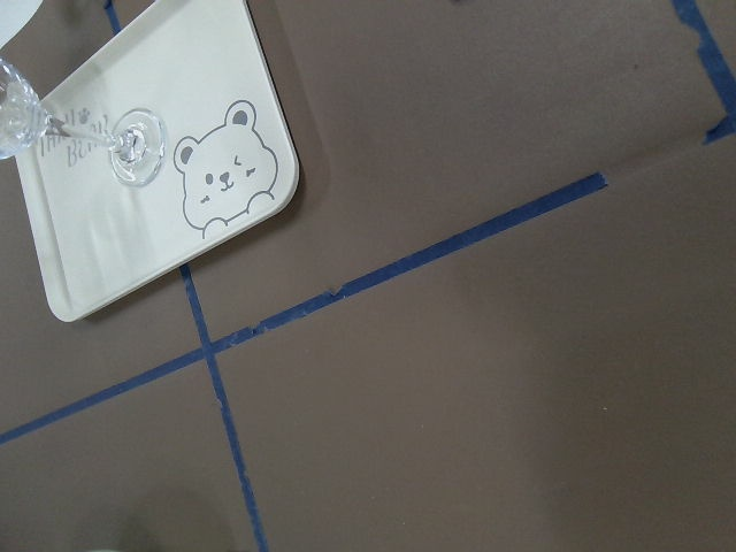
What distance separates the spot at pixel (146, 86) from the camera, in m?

0.479m

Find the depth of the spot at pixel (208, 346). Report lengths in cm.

44.4cm

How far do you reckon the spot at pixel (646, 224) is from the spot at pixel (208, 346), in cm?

33.6cm

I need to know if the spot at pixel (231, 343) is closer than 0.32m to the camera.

No

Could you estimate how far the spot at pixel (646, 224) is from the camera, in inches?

11.8in

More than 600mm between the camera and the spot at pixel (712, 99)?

No

